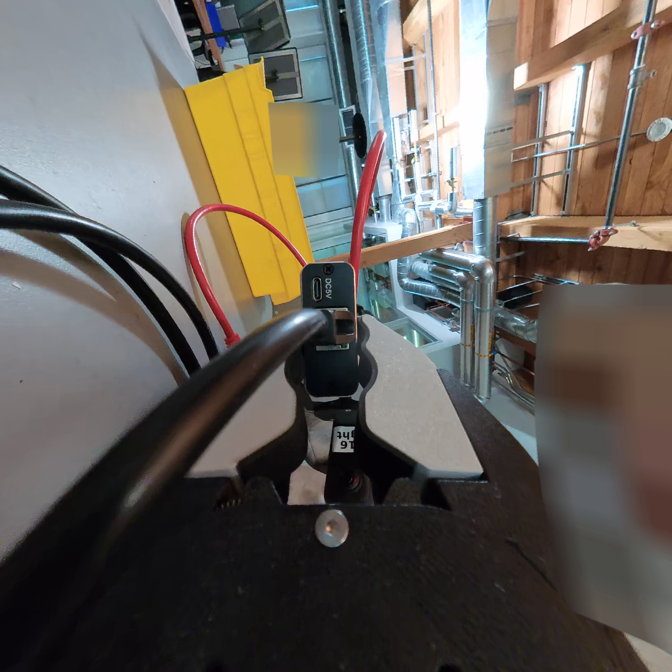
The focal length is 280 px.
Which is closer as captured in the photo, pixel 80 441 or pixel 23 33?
pixel 80 441

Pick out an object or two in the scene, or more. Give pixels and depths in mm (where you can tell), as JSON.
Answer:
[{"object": "small black switch", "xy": [329, 291], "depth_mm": 108}, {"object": "white table", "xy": [91, 145], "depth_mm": 112}, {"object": "yellow bin", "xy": [240, 174], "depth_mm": 373}, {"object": "black cord", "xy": [225, 385]}]

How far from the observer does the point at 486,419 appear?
0.245 ft

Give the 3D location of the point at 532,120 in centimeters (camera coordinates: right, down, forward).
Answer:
(190.9, -208.9, 273.4)

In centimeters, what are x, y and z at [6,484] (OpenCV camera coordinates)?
(-6.2, 2.8, 5.3)

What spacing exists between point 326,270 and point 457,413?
0.066 meters

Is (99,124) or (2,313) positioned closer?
(2,313)

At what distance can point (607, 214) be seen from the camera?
182.6cm

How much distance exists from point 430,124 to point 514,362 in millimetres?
3283

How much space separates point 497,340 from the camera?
10.986ft

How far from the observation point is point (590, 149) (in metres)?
2.354

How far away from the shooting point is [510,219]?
310.4cm

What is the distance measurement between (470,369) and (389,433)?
3.514 m

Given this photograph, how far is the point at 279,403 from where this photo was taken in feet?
0.261

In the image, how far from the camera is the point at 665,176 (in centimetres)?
195.3

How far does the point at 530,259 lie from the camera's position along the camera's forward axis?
126.42 inches

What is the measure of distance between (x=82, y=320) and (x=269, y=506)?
7.7cm

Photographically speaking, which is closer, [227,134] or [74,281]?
[74,281]
